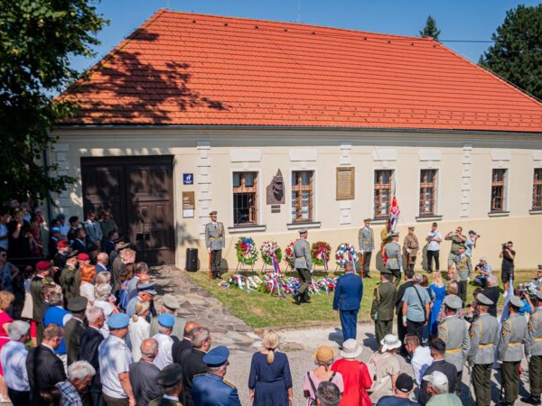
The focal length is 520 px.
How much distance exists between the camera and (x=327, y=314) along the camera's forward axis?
12.4 metres

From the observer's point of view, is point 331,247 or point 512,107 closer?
point 331,247

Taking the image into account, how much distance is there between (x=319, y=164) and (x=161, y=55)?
6.17 m

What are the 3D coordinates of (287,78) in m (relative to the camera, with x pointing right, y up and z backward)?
(0.59, 4.36, -18.23)

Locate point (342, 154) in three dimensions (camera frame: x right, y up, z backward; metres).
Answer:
(2.42, 1.63, -17.57)

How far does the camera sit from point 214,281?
14.3m

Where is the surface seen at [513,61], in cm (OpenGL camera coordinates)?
(1532, 893, -3246)

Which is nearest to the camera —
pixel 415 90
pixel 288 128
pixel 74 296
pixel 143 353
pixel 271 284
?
pixel 143 353

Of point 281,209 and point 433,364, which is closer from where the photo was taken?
point 433,364

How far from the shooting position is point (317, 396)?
5.03 meters

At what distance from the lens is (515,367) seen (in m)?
8.30

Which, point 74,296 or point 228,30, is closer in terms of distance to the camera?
point 74,296

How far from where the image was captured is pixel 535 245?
853 inches

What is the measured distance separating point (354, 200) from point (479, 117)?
6.58 m

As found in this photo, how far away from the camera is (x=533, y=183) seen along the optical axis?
850 inches

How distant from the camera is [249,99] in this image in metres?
16.8

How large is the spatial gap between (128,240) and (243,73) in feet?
22.2

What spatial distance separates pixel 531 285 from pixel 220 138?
9369 mm

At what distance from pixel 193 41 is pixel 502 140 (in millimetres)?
12438

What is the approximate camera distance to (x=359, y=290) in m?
9.71

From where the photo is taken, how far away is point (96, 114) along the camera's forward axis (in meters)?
14.3

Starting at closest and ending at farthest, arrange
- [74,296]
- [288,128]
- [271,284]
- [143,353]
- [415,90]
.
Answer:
[143,353] → [74,296] → [271,284] → [288,128] → [415,90]

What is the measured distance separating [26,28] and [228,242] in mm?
8566
